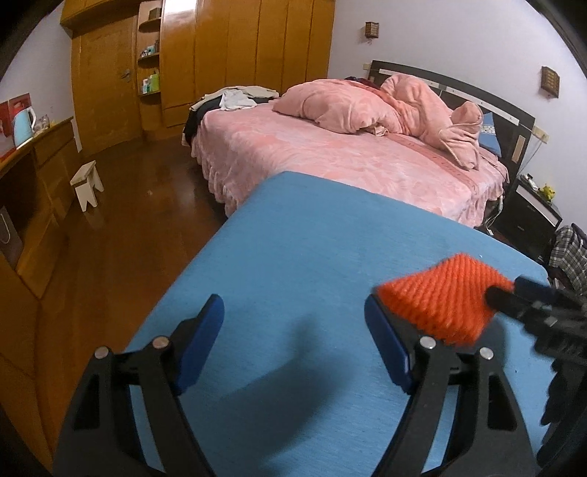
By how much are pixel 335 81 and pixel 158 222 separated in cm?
128.7

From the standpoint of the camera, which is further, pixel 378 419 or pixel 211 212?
pixel 211 212

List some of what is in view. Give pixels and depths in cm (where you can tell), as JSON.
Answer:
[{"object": "blue kettle", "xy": [24, 125]}, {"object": "sleeve", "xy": [440, 297], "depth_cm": 16.3}, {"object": "pink bed", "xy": [349, 154], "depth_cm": 60.4}, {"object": "small white stool", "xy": [86, 184]}]

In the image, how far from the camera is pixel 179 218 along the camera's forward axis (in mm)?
1131

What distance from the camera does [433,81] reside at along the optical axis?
4.989ft

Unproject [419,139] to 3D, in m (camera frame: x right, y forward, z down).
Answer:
(0.648, 0.954, -0.528)

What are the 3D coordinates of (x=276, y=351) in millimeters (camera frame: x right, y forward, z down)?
(-14, 160, 85)

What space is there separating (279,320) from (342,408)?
90mm

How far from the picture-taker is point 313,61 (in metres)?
2.495

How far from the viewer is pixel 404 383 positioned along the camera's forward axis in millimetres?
62

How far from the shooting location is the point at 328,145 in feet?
2.109

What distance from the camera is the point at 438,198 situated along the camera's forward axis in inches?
19.99

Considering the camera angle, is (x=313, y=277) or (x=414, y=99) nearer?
(x=313, y=277)

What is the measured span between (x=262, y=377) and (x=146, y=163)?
2.237m

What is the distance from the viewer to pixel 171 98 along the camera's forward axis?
193.4 cm

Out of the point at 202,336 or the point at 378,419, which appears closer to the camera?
the point at 202,336

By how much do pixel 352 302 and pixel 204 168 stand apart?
1191 mm

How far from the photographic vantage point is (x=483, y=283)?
0.167 m
